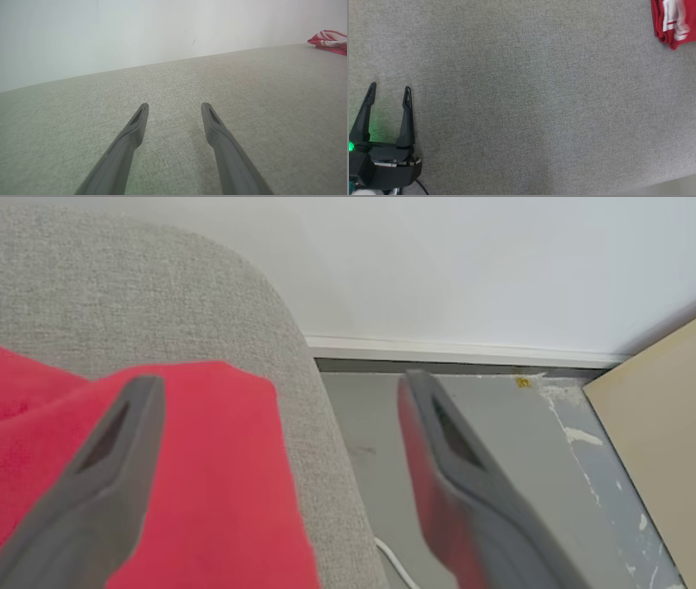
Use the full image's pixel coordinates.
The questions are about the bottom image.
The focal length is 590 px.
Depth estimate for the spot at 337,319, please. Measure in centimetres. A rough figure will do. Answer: 59
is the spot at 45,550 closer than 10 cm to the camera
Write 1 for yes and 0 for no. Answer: 1
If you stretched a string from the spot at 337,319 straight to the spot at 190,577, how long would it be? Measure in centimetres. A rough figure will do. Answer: 44
